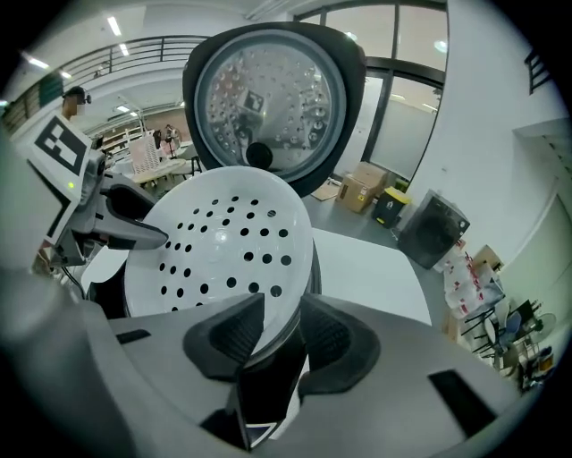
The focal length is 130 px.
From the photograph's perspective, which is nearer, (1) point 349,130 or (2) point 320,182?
(1) point 349,130

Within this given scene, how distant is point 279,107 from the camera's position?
5.82 inches

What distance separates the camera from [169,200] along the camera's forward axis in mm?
151

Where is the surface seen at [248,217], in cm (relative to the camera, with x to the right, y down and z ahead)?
(-4.3, -1.0, 16.0)

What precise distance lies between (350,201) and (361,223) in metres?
0.392

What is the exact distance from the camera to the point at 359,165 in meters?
2.049

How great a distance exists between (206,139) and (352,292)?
0.493m

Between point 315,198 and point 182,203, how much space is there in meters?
2.215

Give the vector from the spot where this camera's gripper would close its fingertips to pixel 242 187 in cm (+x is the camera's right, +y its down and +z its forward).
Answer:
(-4.4, -10.1, 5.3)

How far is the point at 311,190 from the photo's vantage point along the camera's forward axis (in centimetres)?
21.0

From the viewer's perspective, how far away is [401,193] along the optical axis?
1.653 m

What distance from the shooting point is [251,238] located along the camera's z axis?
0.495 feet

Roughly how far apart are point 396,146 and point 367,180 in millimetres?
923

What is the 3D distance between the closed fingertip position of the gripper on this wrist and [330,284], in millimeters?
302

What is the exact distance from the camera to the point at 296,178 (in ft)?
0.680

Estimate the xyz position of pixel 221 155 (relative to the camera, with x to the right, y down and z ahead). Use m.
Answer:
(-0.112, -0.126, 0.212)

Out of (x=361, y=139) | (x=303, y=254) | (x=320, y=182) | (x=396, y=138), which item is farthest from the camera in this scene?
(x=361, y=139)

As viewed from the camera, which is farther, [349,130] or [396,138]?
[396,138]

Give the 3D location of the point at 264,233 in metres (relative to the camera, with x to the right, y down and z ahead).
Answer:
(-0.022, 0.008, 0.149)

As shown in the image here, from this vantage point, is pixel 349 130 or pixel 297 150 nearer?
pixel 349 130

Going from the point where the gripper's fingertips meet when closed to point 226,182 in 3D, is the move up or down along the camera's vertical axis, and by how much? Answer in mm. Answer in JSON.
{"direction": "up", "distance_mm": 110}

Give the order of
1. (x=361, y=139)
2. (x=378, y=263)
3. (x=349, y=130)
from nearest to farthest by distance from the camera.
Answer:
(x=349, y=130)
(x=378, y=263)
(x=361, y=139)

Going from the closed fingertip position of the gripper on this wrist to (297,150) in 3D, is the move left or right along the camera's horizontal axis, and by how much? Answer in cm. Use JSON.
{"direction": "right", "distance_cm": 2.6}

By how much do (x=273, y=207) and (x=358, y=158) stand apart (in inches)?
117.38

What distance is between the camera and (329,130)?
0.150m

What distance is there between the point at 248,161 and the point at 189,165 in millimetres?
2043

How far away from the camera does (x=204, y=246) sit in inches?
6.09
